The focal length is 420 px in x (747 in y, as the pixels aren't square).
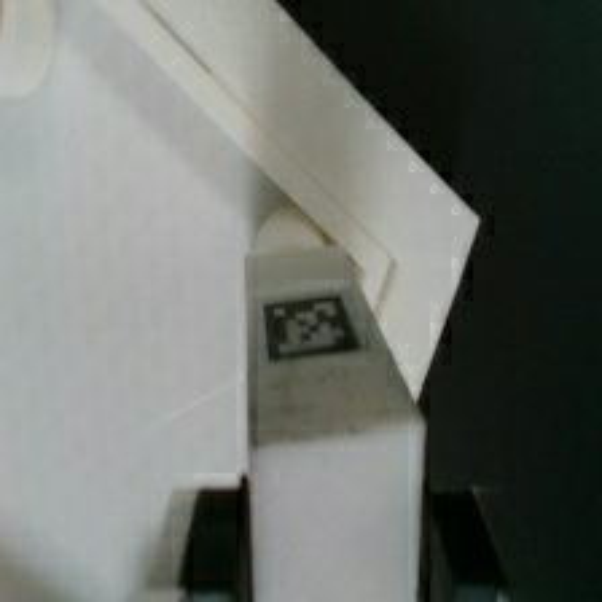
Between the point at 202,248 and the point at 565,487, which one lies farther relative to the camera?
the point at 565,487

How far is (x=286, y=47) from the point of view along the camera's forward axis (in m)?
0.132

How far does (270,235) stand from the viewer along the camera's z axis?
15.8cm

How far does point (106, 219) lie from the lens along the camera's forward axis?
0.532 feet

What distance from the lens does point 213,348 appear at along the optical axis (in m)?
0.171

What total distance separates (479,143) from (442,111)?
0.017 meters

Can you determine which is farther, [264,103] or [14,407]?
[14,407]

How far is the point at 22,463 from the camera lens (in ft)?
0.571

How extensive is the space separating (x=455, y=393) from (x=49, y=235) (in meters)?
0.165

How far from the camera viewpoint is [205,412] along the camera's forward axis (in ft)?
0.574

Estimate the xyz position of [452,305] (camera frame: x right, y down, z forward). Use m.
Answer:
(0.060, 0.002, 0.173)

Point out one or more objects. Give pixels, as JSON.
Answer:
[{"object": "leg", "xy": [329, 404]}]

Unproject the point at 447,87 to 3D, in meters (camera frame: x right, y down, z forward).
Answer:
(0.054, -0.045, 0.162)

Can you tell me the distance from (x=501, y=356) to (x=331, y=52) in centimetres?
9.9

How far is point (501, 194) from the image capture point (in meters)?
0.168

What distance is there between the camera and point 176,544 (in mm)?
74
